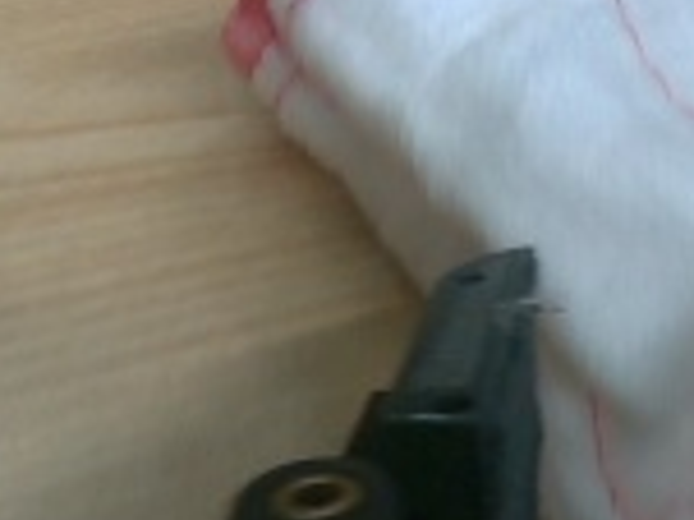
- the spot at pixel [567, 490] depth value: 0.101m
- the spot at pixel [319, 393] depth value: 0.128m
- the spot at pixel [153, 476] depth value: 0.121m
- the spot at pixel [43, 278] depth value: 0.133m
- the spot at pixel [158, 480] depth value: 0.121m
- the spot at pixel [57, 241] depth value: 0.136m
